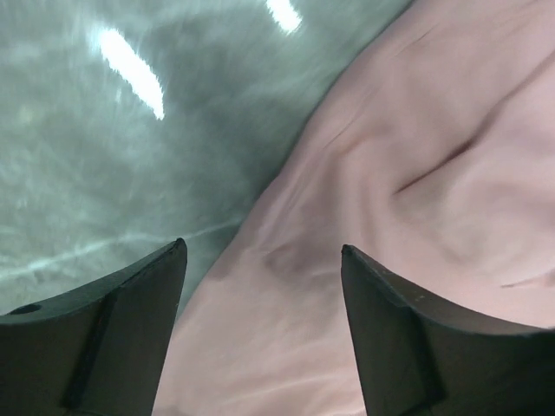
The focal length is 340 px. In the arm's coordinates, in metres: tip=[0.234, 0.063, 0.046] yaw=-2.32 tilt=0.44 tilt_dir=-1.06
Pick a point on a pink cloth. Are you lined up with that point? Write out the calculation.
Pink cloth: at (421, 165)
Going straight down, the gripper lands at: (255, 207)
Offset right in the picture ≈ 0.091 m
Offset up in the picture ≈ 0.022 m
Picture right, in the arm's axes = (cos(yaw), sin(yaw)) = (cos(-2.32), sin(-2.32)) = (-0.681, -0.732)
Picture up, in the arm's axes = (-sin(yaw), cos(yaw)) = (0.732, -0.681)
Move = offset right × picture right + offset up × picture up = 0.091 × (-0.681, -0.732) + 0.022 × (0.732, -0.681) = (-0.046, -0.082) m
Goal = tip + move = (0.234, 0.063) + (-0.046, -0.082) = (0.188, -0.019) m
Distance to move = √((-0.046)² + (-0.082)²) = 0.094 m
Lined up (within 0.02 m)? 0.094 ≥ 0.02, so no
